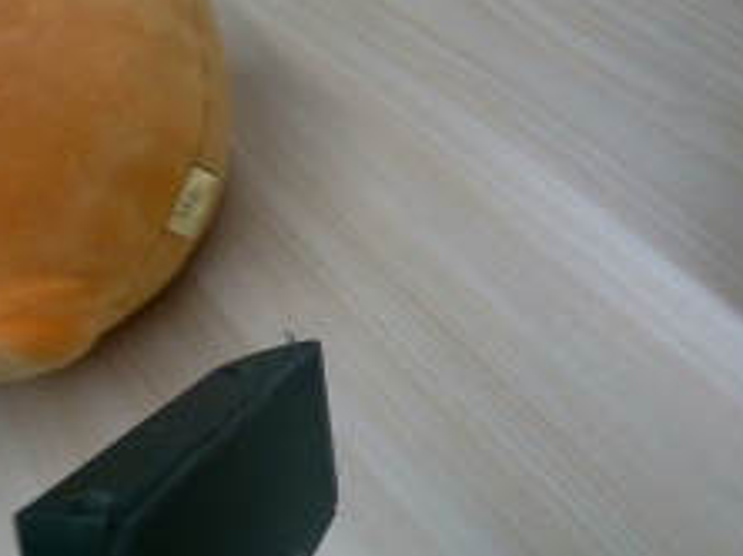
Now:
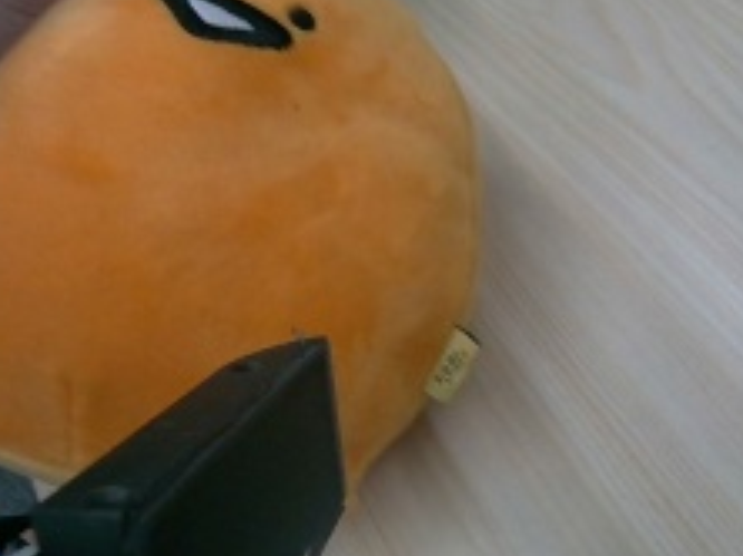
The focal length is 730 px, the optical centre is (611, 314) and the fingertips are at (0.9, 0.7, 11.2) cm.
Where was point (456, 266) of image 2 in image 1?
[184, 103]
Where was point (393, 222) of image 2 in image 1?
[98, 49]
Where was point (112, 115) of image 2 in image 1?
out of view
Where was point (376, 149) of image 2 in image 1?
out of view
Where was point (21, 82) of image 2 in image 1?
out of view
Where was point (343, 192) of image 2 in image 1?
[31, 14]
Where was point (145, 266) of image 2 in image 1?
out of view
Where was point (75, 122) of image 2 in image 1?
out of view
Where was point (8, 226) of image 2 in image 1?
out of view
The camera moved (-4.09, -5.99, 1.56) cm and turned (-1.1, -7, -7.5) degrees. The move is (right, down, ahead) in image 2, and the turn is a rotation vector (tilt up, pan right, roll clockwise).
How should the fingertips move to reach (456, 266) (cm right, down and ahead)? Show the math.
In image 1: (184, 103)
Lens distortion: small
With the camera's turn undone = (184, 103) rotated by (1.1, 7, 7.5) degrees = (323, 55)
Parallax in y = 55 − 266 = -211 px
Pixels from centre = 55 − 314 = -259 px
Depth = (focal length × move down − pixels from centre × move ahead) / parallax = (730 × (-5.99) − (-259) × 1.56) / (-211) = (-4372.7 − (-404.04)) / (-211) = -3968.66 / (-211) = 18.8 cm
Right of the camera = (x − centre x) × depth / focal length = (456 − 611) × 18.8 / 730 = -4.0 cm
Down from the camera = (y − centre y) × depth / focal length = (266 − 314) × 18.8 / 730 = -1.2 cm
Offset = (right, down, depth) − fingertips = (-4.0, -1.2, 18.8) − (0.9, 0.7, 11.2) = (-4.9, -1.9, 7.6) cm
Would the fingertips close on that exact spot? no
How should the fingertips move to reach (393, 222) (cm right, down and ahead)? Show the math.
In image 1: (98, 49)
Lens distortion: small
With the camera's turn undone = (98, 49) rotated by (1.1, 7, 7.5) degrees = (254, -3)
Parallax in y = -3 − 222 = -225 px
Pixels from centre = -3 − 314 = -317 px
Depth = (focal length × move down − pixels from centre × move ahead) / parallax = (730 × (-5.99) − (-317) × 1.56) / (-225) = (-4372.7 − (-494.52)) / (-225) = -3878.18 / (-225) = 17.2 cm
Right of the camera = (x − centre x) × depth / focal length = (393 − 611) × 17.2 / 730 = -5.1 cm
Down from the camera = (y − centre y) × depth / focal length = (222 − 314) × 17.2 / 730 = -2.2 cm
Offset = (right, down, depth) − fingertips = (-5.1, -2.2, 17.2) − (0.9, 0.7, 11.2) = (-6.0, -2.9, 6.0) cm
Would the fingertips close on that exact spot? no
